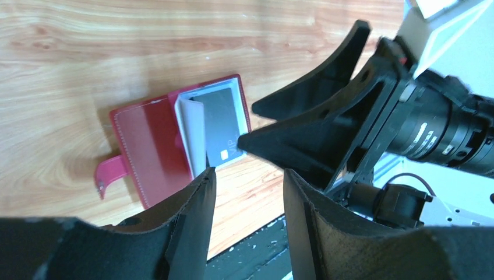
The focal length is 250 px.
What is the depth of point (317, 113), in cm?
16.7
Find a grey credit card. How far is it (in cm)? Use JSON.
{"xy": [220, 115], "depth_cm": 28.9}
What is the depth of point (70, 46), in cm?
20.2
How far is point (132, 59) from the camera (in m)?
0.233
